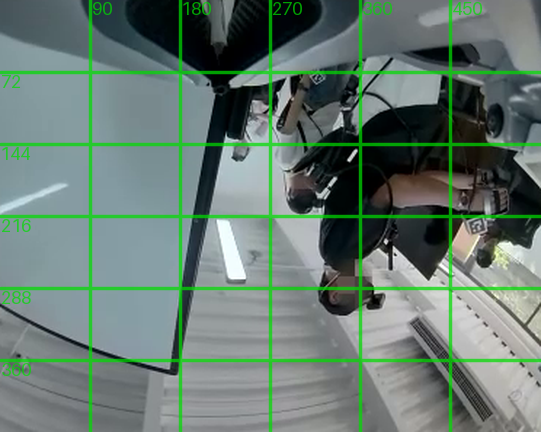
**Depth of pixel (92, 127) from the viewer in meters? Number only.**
0.20

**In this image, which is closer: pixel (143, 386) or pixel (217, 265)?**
pixel (143, 386)

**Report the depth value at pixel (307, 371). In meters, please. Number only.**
1.82

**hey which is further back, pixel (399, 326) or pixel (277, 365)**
pixel (399, 326)

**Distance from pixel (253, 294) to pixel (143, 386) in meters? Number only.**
1.48

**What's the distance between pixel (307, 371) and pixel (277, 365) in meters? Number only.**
0.28

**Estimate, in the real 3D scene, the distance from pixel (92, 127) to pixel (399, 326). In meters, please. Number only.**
3.43

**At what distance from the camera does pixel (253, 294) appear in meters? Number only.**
2.49

